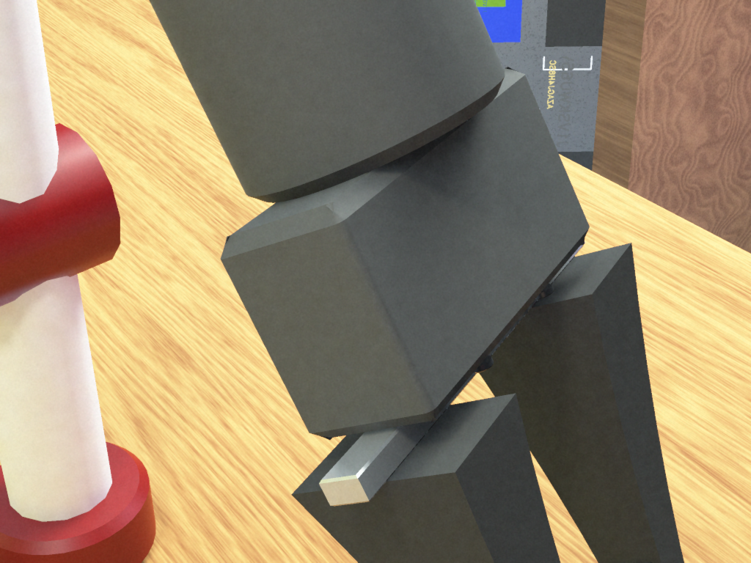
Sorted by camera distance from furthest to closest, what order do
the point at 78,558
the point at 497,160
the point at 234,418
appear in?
the point at 234,418 → the point at 78,558 → the point at 497,160

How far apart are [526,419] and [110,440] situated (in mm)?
374

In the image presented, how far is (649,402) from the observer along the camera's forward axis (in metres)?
0.309

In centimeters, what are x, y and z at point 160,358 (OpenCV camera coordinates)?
(-12.2, 4.3, 69.7)

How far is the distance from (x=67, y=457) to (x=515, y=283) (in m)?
0.308

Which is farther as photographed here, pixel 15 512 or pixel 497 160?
pixel 15 512

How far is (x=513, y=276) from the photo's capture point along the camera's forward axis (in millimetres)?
264

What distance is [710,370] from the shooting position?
2.222 ft

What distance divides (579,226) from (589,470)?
0.061 meters

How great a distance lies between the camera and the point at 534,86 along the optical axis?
2.499 metres

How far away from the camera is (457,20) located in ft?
0.787

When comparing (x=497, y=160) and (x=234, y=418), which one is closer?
(x=497, y=160)

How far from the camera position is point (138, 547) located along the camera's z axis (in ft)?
1.794

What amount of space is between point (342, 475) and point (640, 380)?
4.09 inches

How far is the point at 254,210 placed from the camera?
0.848 metres

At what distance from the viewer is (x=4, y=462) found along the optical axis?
52.4cm

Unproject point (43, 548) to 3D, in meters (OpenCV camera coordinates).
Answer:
(-0.140, 0.113, 0.520)

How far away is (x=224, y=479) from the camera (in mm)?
606

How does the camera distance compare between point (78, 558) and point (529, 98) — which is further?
point (78, 558)

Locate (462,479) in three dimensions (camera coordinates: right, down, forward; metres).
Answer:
(0.016, 0.037, 0.227)

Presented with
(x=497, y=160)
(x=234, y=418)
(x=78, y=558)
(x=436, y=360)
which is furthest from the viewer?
(x=234, y=418)

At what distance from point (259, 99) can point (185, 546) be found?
0.372 m

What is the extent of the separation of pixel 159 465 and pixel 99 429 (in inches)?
3.56
